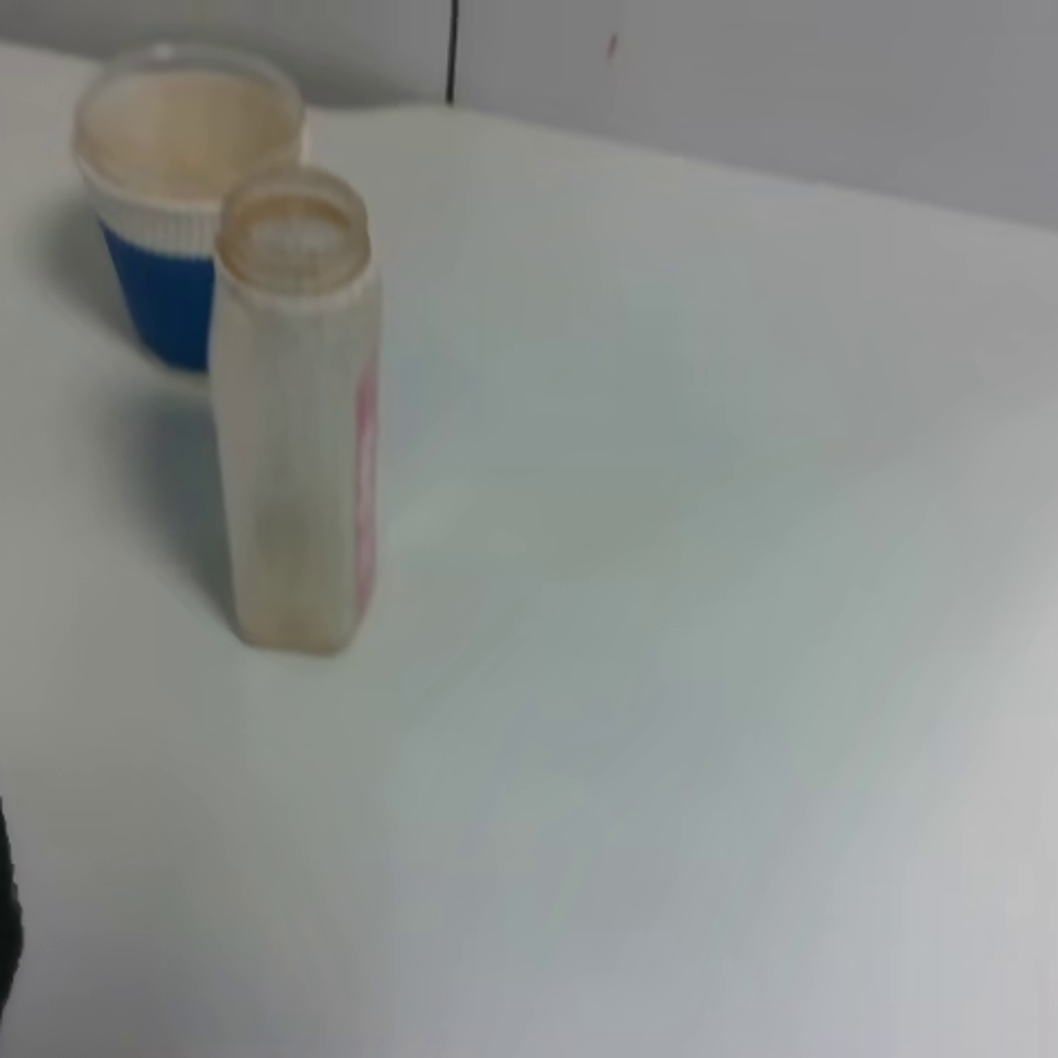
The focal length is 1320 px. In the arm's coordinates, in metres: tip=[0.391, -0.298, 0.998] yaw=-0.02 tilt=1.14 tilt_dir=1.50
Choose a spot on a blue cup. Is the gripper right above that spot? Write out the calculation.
Blue cup: at (175, 120)
Where the gripper would land: below the picture
Offset right in the picture ≈ -0.112 m
Offset up in the picture ≈ 0.372 m
Picture right, in the arm's axes = (cos(yaw), sin(yaw)) = (cos(-0.02), sin(-0.02)) = (1.000, -0.020)
Picture up, in the arm's axes = (-sin(yaw), cos(yaw)) = (0.020, 1.000)
Move = offset right × picture right + offset up × picture up = -0.112 × (1.000, -0.020) + 0.372 × (0.020, 1.000) = (-0.105, 0.374) m
New position = tip + move = (0.391, -0.298) + (-0.105, 0.374) = (0.286, 0.076) m
Length of the move = √((-0.105)² + 0.374²) = 0.388 m
Lined up (within 0.02 m)? 0.388 ≥ 0.02, so no
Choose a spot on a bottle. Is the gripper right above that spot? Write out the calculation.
Bottle: at (298, 314)
Where the gripper would land: below the picture
Offset right in the picture ≈ -0.050 m
Offset up in the picture ≈ 0.204 m
Picture right, in the arm's axes = (cos(yaw), sin(yaw)) = (cos(-0.02), sin(-0.02)) = (1.000, -0.020)
Picture up, in the arm's axes = (-sin(yaw), cos(yaw)) = (0.020, 1.000)
Move = offset right × picture right + offset up × picture up = -0.050 × (1.000, -0.020) + 0.204 × (0.020, 1.000) = (-0.046, 0.205) m
New position = tip + move = (0.391, -0.298) + (-0.046, 0.205) = (0.345, -0.093) m
Length of the move = √((-0.046)² + 0.205²) = 0.210 m
Lined up (within 0.02 m)? 0.210 ≥ 0.02, so no
